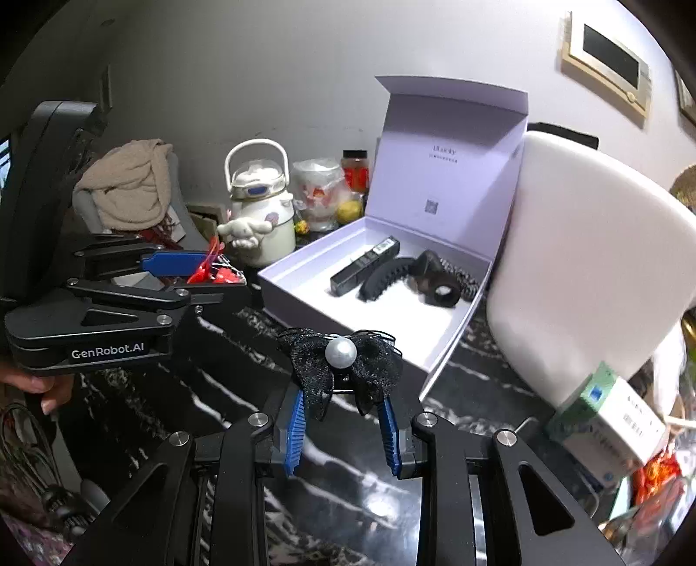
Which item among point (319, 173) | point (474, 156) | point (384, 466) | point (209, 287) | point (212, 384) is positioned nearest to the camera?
point (209, 287)

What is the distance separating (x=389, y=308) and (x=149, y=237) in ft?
2.871

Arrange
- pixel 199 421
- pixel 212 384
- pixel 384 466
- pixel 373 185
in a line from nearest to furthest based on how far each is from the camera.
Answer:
pixel 384 466, pixel 199 421, pixel 212 384, pixel 373 185

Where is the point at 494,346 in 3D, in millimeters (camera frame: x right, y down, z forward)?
(187, 61, 290)

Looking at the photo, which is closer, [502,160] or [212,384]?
[212,384]

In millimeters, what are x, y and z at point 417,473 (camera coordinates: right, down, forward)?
(22, 51, 64)

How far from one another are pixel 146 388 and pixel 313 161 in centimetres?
45.7

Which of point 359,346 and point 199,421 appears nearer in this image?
point 359,346

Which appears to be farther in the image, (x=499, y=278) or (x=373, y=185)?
(x=373, y=185)

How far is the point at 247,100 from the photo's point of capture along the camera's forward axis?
24.85 inches

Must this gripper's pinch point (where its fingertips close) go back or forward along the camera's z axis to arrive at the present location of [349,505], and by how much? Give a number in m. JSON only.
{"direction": "forward", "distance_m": 0.035}

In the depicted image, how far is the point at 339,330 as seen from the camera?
0.827 ft

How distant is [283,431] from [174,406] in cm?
23.4

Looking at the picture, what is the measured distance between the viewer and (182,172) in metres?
0.962

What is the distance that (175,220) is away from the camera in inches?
33.02

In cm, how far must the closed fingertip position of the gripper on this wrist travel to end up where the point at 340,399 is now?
13.1

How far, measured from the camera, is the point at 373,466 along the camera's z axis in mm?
192

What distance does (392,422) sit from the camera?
78mm

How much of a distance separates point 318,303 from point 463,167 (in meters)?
0.279

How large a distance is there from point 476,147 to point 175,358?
1.581 ft

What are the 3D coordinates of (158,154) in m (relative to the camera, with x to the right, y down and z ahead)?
(-0.676, -0.523, 0.709)

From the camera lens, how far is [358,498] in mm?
169

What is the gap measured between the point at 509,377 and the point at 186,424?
0.349 metres

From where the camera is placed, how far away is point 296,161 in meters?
0.687

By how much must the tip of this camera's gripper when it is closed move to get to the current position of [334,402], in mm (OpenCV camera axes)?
(-9, 64, 113)

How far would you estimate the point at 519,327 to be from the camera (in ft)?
0.835

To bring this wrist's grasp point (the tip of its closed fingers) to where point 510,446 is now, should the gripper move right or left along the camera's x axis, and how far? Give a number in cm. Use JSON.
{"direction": "right", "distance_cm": 4.7}
